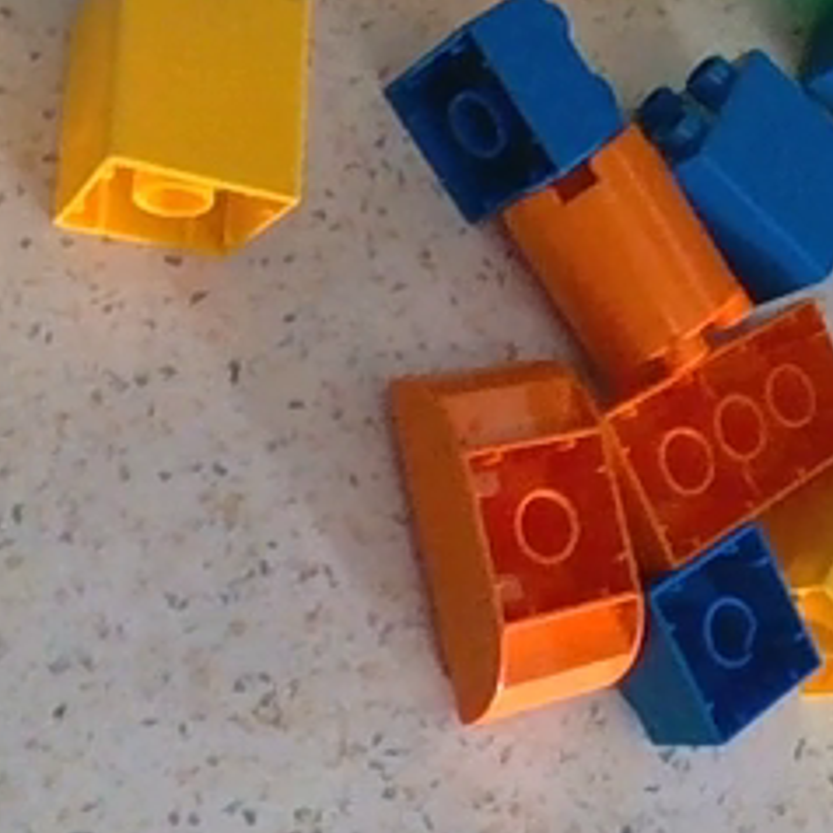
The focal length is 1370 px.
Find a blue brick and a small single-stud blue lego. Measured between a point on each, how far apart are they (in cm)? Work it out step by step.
Blue brick: at (722, 656), depth ~ 25.6 cm
Small single-stud blue lego: at (505, 110), depth ~ 24.9 cm
Gap across the image ~ 10.9 cm
Depth gap = 25.6 - 24.9 = 0.7 cm
Total distance = sqrt(gap across the image**2 + depth gap**2) = sqrt(10.9**2 + 0.7**2) = 10.9 cm
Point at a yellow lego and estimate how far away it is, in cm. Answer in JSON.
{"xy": [187, 57], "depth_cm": 21.0}
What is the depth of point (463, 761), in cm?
24.8
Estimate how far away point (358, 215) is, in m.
0.258
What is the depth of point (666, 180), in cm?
25.7
